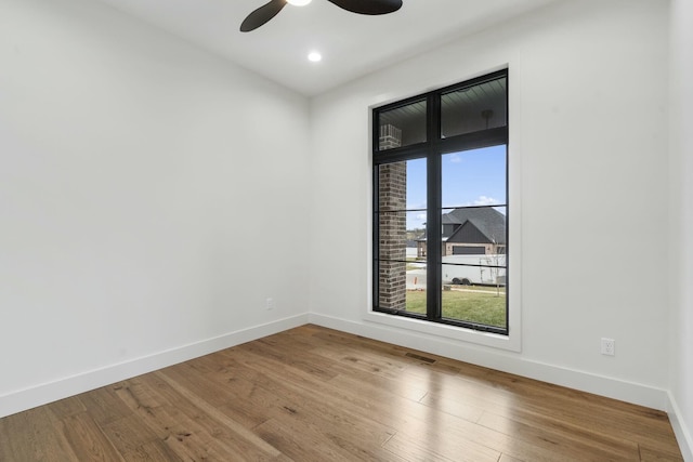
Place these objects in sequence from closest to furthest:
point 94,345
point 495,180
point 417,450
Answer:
point 417,450 → point 94,345 → point 495,180

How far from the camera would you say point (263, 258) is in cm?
383

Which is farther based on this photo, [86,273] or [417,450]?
[86,273]

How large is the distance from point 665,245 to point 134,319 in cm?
401

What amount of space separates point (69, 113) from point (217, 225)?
1.44 m

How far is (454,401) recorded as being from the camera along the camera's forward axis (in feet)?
7.64

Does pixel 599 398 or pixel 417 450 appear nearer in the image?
pixel 417 450

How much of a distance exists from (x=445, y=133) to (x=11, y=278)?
370 cm

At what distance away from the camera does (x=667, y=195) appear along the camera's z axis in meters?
2.19

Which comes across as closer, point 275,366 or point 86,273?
point 86,273

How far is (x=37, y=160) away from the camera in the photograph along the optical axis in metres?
2.31

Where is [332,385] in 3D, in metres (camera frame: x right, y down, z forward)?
(-0.11, 1.22, 2.60)

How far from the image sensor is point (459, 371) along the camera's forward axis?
2834 millimetres

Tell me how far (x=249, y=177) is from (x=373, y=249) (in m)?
1.63

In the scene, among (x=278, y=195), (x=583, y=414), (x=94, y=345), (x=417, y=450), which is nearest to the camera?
(x=417, y=450)

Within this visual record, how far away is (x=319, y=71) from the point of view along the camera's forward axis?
3736 mm

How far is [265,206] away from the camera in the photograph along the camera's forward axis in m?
3.86

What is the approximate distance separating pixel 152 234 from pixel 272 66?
2.17m

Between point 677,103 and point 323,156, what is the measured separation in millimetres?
3240

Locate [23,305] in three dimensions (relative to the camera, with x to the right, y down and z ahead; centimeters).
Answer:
(-221, 51, 225)

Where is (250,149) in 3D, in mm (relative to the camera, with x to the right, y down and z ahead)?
(-1078, -913, 3699)

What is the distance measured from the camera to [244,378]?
273 centimetres

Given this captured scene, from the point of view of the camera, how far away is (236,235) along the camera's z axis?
140 inches
